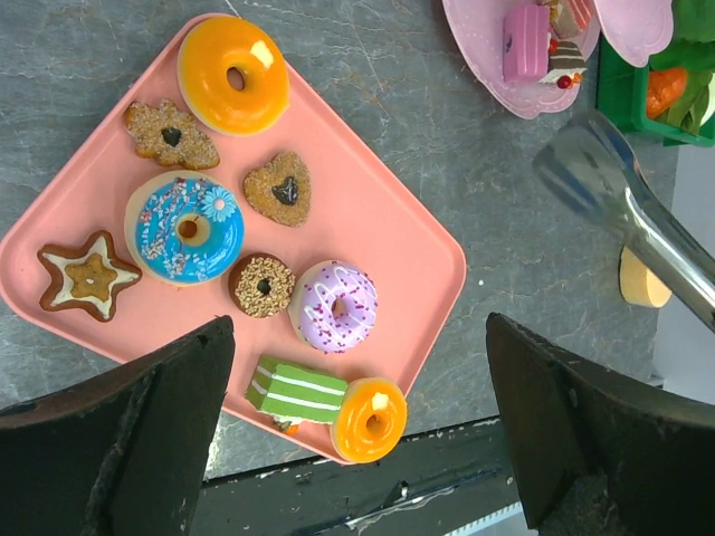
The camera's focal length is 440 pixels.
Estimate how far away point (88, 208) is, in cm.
24.9
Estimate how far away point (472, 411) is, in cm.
47.1
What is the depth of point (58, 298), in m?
0.24
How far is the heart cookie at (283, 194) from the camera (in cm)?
30.6
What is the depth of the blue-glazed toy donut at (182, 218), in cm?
24.2
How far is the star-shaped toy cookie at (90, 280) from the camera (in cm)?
25.1
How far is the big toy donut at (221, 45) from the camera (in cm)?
26.6
